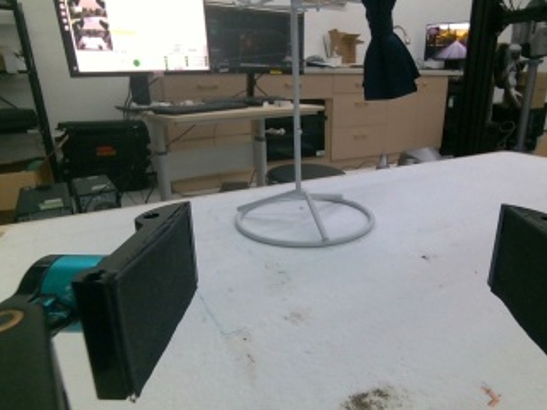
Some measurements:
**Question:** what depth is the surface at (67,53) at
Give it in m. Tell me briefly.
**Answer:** Relative to the camera, the surface at (67,53) sits at a depth of 1.439m.

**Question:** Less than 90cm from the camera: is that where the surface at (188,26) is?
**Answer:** No.

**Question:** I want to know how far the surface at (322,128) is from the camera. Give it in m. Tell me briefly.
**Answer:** In camera coordinates, the surface at (322,128) has a depth of 2.959m.

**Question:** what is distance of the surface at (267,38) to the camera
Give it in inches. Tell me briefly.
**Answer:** The camera is separated from the surface at (267,38) by 76.4in.

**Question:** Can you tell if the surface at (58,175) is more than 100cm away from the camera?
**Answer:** Yes.

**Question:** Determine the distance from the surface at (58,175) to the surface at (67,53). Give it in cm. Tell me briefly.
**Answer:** As the crow flies, the surface at (58,175) to the surface at (67,53) is 131.7cm.

